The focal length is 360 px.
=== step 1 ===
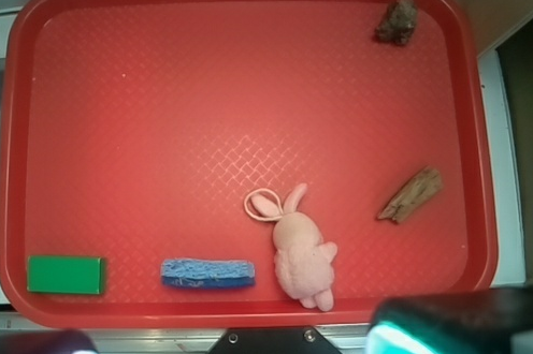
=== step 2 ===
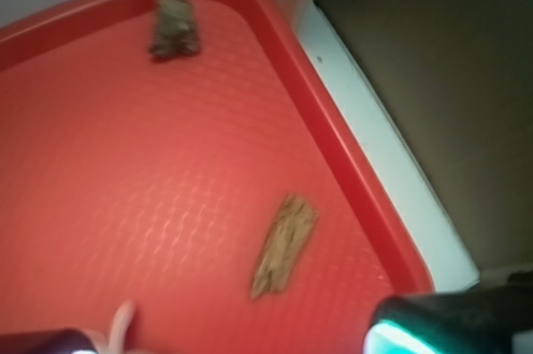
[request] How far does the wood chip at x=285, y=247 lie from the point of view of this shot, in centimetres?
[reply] 22.2 centimeters
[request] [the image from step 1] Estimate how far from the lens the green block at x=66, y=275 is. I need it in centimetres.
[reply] 29.1 centimeters
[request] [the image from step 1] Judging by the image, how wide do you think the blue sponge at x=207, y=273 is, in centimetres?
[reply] 2.3 centimeters
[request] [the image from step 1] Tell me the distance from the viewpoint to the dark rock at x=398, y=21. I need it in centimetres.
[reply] 30.6 centimeters
